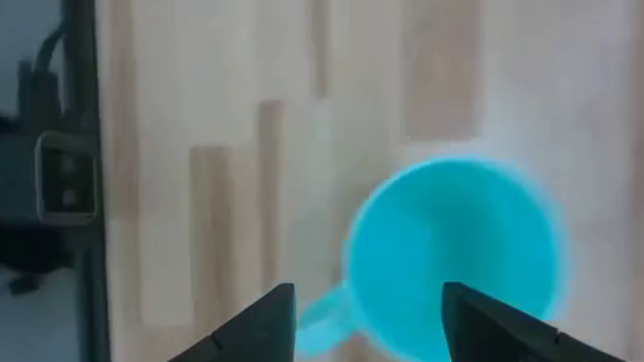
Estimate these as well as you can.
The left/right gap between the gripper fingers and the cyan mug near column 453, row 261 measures 4.7 cm to the right.
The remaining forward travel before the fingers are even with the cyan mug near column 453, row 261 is 8.0 cm.
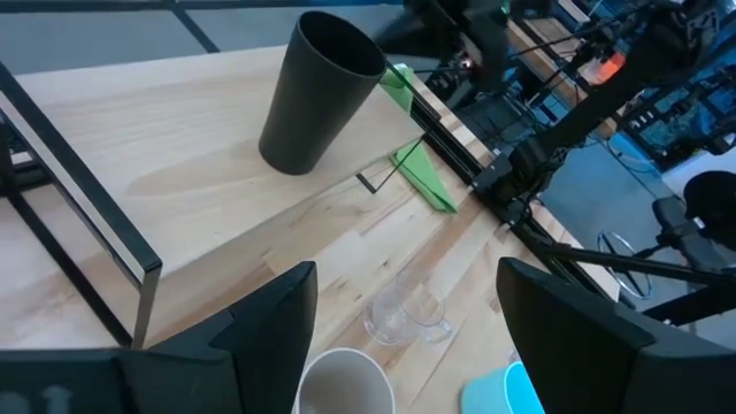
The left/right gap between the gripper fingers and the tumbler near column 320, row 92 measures 4.9 cm to the left.
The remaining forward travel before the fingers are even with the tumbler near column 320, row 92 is 19.7 cm.
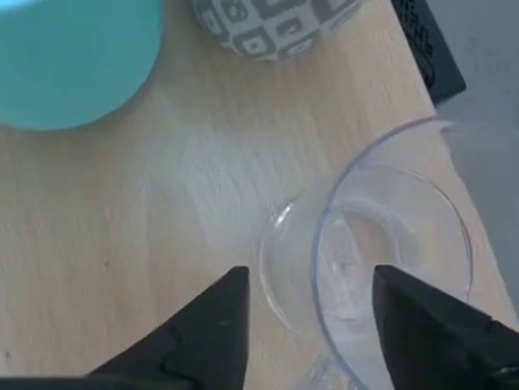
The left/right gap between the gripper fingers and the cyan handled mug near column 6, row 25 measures 6.2 cm to the left.
